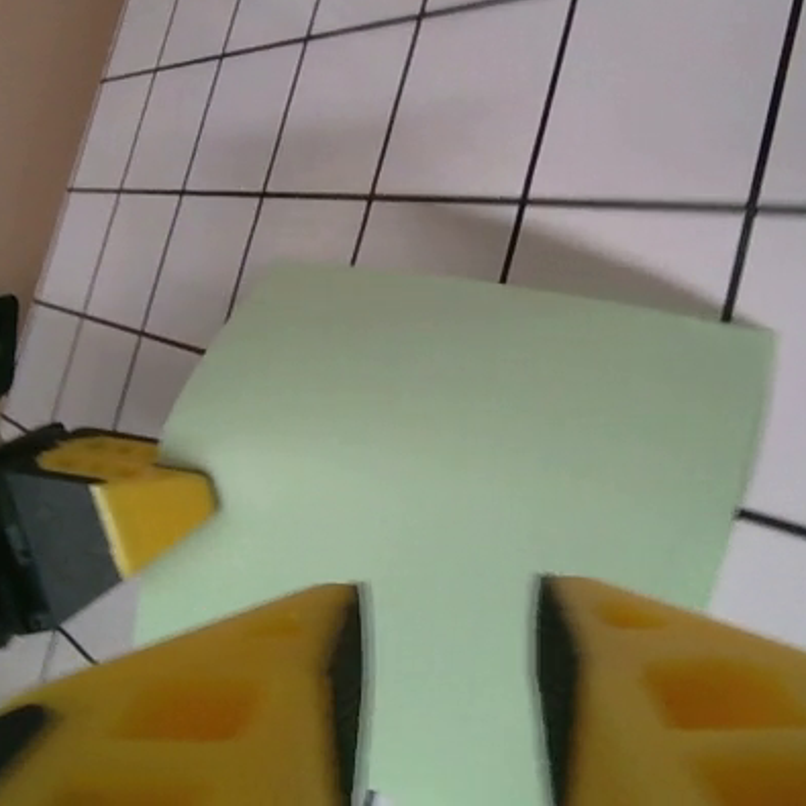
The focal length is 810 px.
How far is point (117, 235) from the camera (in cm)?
60.8
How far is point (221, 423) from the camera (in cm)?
30.0
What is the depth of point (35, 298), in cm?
69.1
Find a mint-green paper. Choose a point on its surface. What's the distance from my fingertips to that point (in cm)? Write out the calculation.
Where the fingertips would meet: at (451, 622), depth ≈ 9.3 cm
Mint-green paper: at (427, 439), depth ≈ 29.6 cm
Forward = object depth - fingertip depth = 29.6 - 9.3 = 20.3 cm
Right of the fingertips ≈ -0.4 cm
Down from the fingertips ≈ 0.8 cm
Total distance = √(forward² + right² + down²) = √(20.3² + (-0.4)² + 0.8²) = 20.3 cm
